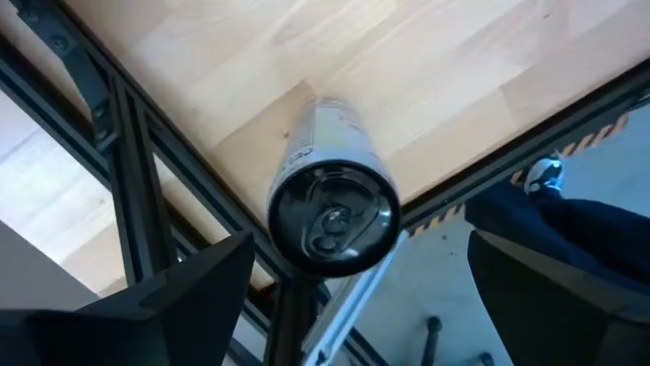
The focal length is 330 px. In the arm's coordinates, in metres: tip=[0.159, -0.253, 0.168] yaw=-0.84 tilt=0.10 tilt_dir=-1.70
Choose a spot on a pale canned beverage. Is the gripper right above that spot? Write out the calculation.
Pale canned beverage: pixel (332, 198)
Going straight down, the gripper lands at: (348, 205)
Gap right in the image ~ -0.007 m
Gap up in the image ~ 0.002 m
Image right, in the arm's axes = (cos(yaw), sin(yaw)) = (cos(-0.84), sin(-0.84)) = (0.667, -0.745)
Image up, in the arm's axes = (-sin(yaw), cos(yaw)) = (0.745, 0.667)
Move = gap right * image right + gap up * image up = -0.007 * (0.667, -0.745) + 0.002 * (0.745, 0.667) = (-0.003, 0.007) m
New position = tip + move = (0.159, -0.253) + (-0.003, 0.007) = (0.156, -0.246) m
Length of the move = sqrt((-0.003)**2 + 0.007**2) = 0.008 m
Lined up (within 0.02 m)? 0.008 < 0.02, so yes
